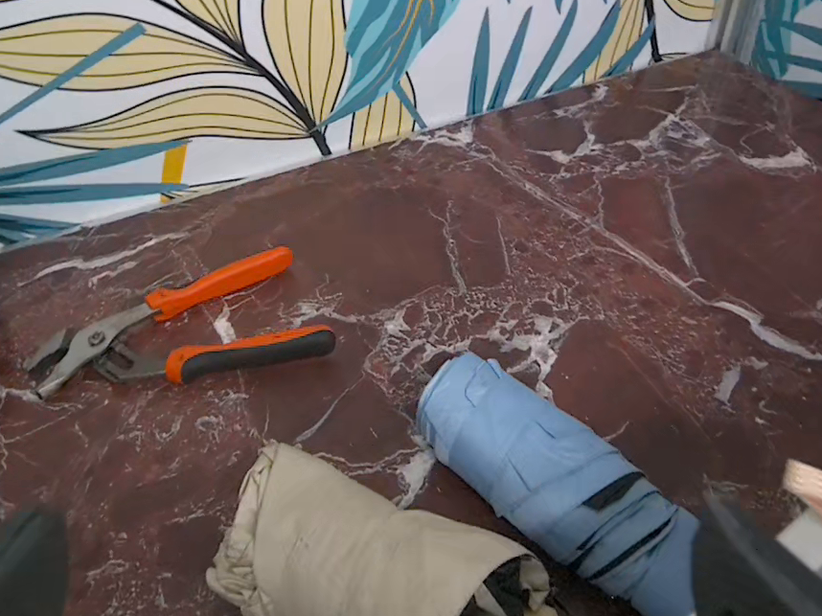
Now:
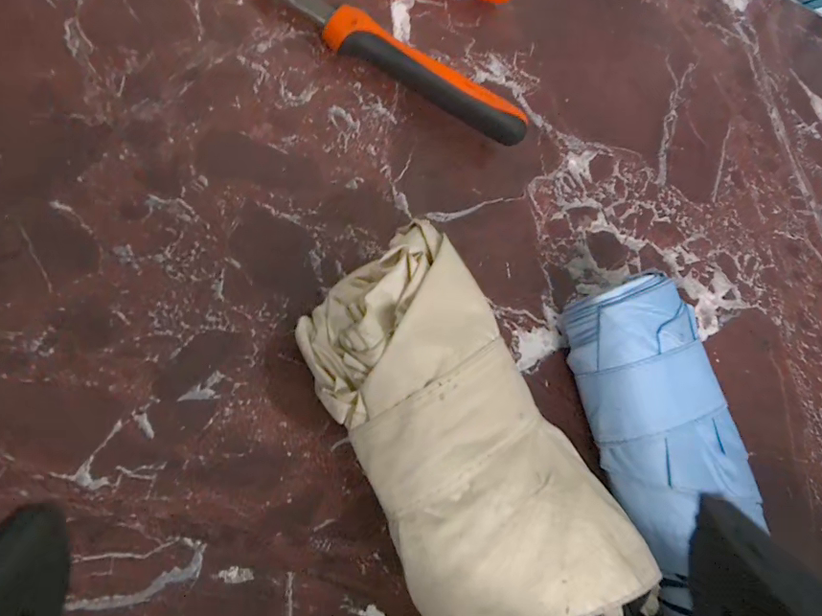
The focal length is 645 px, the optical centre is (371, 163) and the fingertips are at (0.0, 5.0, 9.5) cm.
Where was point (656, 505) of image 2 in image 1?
[531, 512]
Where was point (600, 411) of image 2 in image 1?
[472, 479]
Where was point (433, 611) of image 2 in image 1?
out of view
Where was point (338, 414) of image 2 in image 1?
out of view
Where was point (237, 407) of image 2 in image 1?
out of view
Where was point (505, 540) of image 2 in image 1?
[384, 607]
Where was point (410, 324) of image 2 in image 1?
[265, 516]
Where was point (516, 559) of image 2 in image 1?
[396, 613]
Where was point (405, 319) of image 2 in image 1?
[260, 515]
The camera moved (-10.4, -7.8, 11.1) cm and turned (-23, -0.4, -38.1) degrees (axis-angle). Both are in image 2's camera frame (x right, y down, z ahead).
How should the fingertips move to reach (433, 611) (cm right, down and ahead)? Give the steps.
Match in image 1: out of view, so can't triangulate
Estimated depth ≈ 20.3 cm
Right of the camera ≈ 2.0 cm
Down from the camera ≈ 13.2 cm
From the fingertips = (right, down, depth) - fingertips = (2.0, 13.2, 20.3) - (0.0, 5.0, 9.5) = (2.0, 8.2, 10.8) cm
Would closing now pinch that exact spot? no
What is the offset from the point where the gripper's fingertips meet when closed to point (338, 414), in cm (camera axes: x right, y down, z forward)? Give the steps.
Match in image 1: out of view, so can't triangulate
Estimated depth ≈ 21.8 cm
Right of the camera ≈ -1.1 cm
Down from the camera ≈ 7.9 cm
From the fingertips = (right, down, depth) - fingertips = (-1.1, 7.9, 21.8) - (0.0, 5.0, 9.5) = (-1.1, 2.9, 12.3) cm
Would closing now pinch that exact spot? no
